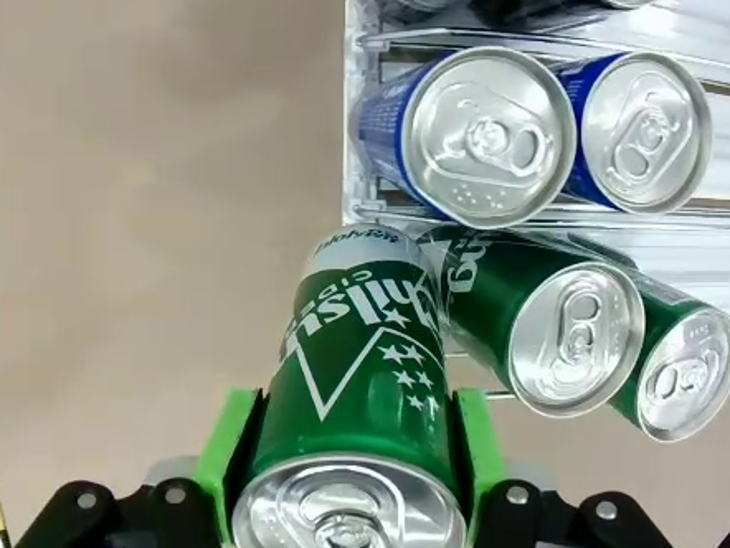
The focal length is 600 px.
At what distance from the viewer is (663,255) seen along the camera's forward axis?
12.85 inches

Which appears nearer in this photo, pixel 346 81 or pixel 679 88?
pixel 679 88

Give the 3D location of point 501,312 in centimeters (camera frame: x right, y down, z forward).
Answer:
(4.4, 1.3, 18.7)

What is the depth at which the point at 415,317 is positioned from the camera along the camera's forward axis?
0.505 feet

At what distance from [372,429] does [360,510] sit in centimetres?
1.6

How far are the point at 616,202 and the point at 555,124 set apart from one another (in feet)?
0.104

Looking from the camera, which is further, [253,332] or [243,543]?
[253,332]

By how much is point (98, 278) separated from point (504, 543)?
0.271m

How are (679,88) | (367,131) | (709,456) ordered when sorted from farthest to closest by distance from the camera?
(709,456)
(367,131)
(679,88)

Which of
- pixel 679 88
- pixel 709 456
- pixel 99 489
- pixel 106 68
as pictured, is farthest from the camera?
pixel 709 456

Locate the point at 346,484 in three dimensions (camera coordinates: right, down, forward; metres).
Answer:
(-0.003, 0.039, 0.104)

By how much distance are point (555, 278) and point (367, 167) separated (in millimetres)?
142

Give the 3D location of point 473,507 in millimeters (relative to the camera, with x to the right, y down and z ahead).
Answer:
(21, 45, 108)

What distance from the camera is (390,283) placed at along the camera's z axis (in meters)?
0.164

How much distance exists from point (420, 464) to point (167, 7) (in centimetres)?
26.0

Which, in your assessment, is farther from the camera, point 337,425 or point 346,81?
point 346,81

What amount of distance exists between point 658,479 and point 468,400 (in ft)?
1.077

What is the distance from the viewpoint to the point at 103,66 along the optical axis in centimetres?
27.2

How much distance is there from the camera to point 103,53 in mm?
270

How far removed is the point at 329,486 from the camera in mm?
104

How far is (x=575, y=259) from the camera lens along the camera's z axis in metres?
0.178

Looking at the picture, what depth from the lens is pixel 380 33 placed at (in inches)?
10.81

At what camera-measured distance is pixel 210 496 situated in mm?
105
